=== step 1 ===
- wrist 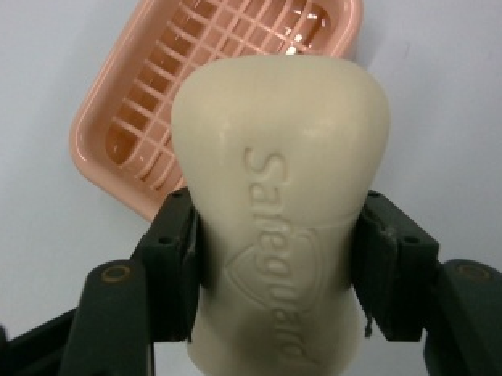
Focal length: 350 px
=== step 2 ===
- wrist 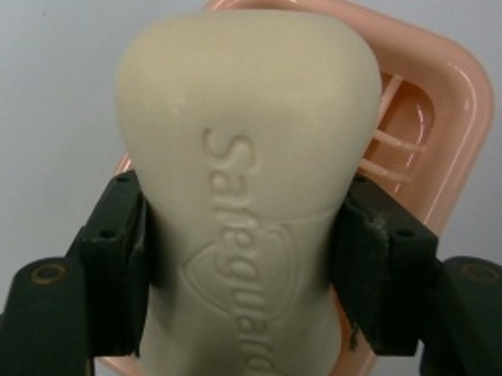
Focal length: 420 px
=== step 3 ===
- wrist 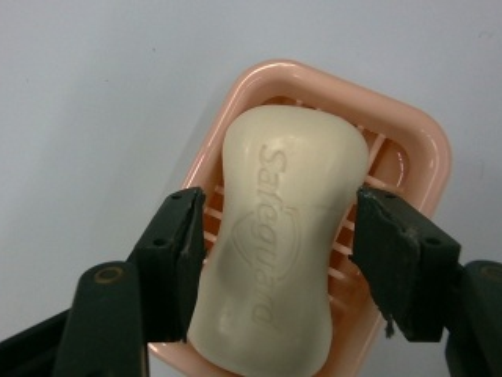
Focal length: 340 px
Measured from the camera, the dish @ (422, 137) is 12 cm away.
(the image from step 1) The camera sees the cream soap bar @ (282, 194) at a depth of 7 cm.
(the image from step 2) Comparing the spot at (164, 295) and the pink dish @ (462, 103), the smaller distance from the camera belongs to the spot at (164, 295).
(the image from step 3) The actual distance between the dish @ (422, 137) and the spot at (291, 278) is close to 7 cm.
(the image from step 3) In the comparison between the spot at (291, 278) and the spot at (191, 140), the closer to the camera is the spot at (291, 278).
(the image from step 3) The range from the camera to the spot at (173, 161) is 17 cm.
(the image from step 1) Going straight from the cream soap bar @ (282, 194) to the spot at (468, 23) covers 14 cm.
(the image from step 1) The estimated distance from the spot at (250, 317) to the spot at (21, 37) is 20 cm.
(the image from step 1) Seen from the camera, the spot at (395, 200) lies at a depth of 16 cm.
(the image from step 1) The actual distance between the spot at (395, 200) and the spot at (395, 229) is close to 9 cm.
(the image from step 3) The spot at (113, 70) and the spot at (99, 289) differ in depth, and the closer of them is the spot at (99, 289).
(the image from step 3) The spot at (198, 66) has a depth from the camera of 17 cm.
